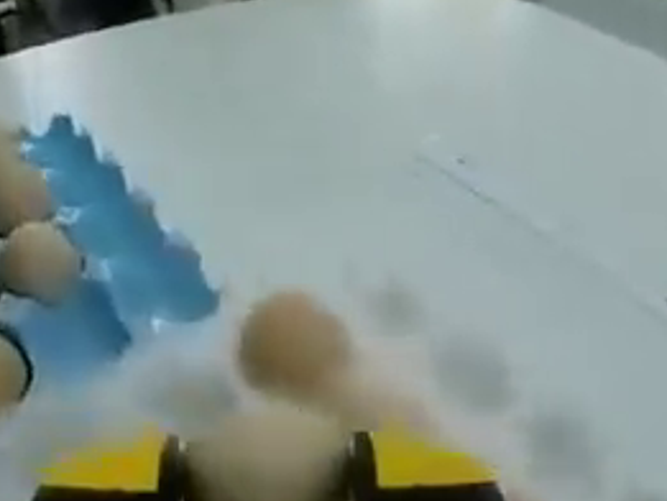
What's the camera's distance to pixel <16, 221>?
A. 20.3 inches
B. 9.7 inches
B.
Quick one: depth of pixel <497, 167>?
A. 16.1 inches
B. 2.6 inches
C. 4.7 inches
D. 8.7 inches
A.
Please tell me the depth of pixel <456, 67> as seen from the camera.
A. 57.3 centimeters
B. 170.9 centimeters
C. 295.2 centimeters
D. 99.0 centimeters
A.
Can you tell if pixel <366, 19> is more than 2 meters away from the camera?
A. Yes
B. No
B.
